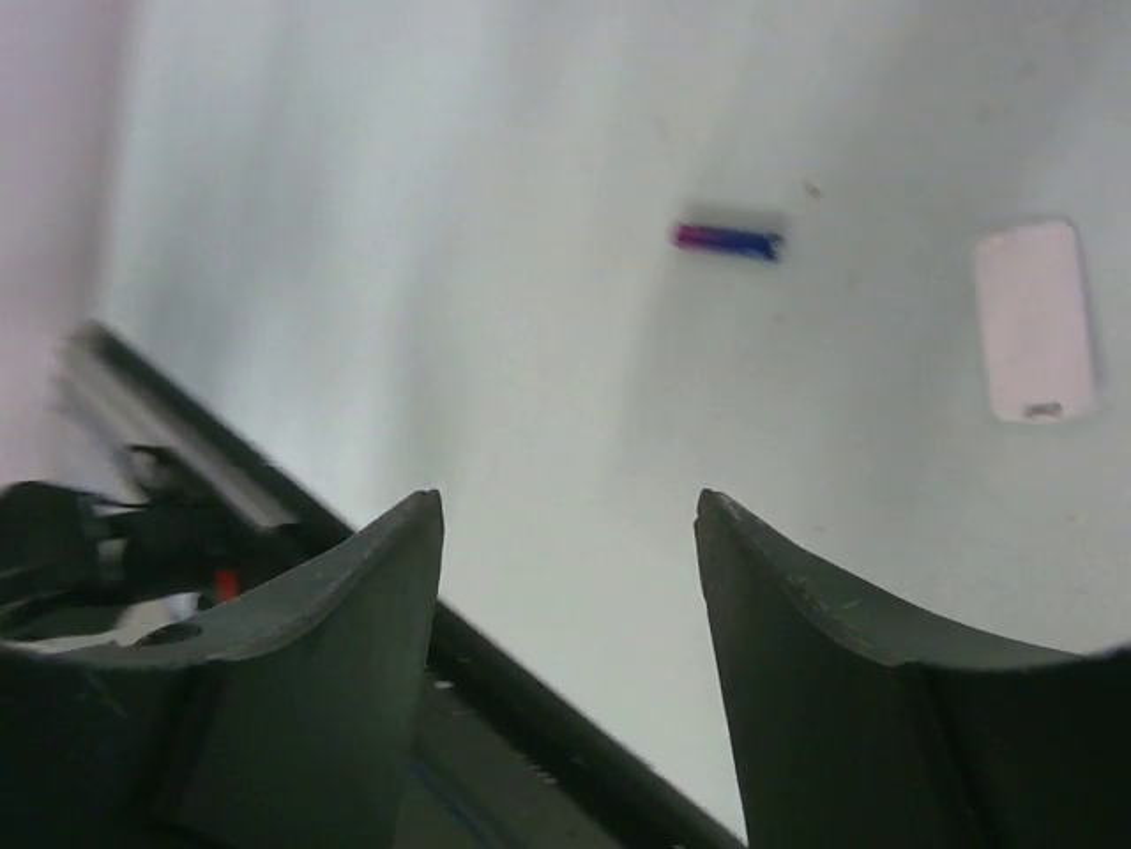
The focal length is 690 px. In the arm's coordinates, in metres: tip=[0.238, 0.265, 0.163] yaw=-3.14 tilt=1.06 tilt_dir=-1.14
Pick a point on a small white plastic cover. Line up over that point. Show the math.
Small white plastic cover: pixel (1031, 269)
Going straight down, the gripper lands at: (793, 481)
Error right in the image ~ 0.078 m
Error up in the image ~ 0.069 m
Image right, in the arm's axes = (cos(yaw), sin(yaw)) = (cos(-3.14), sin(-3.14)) = (-1.000, -0.002)
Image up, in the arm's axes = (-sin(yaw), cos(yaw)) = (0.002, -1.000)
Move = error right * image right + error up * image up = 0.078 * (-1.000, -0.002) + 0.069 * (0.002, -1.000) = (-0.078, -0.069) m
New position = tip + move = (0.238, 0.265) + (-0.078, -0.069) = (0.160, 0.196) m
Length of the move = sqrt((-0.078)**2 + (-0.069)**2) = 0.104 m
Lined up before the move (within 0.02 m)? 0.104 >= 0.02, so no
